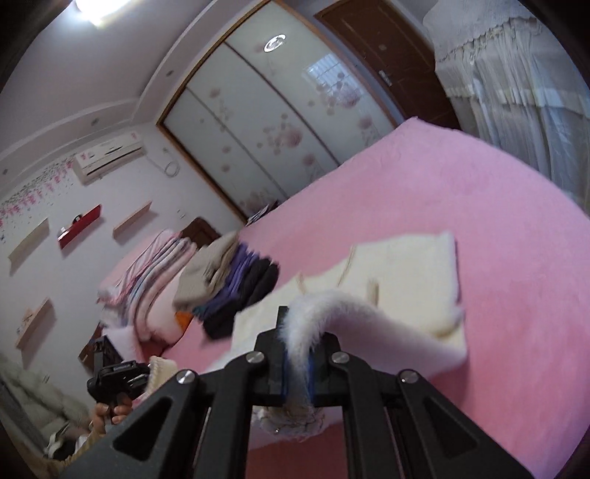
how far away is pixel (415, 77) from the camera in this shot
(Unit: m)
1.78

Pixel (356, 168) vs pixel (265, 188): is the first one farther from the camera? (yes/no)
no

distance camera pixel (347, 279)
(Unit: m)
0.48

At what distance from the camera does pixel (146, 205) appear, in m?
1.72

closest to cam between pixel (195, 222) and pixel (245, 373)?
pixel (245, 373)

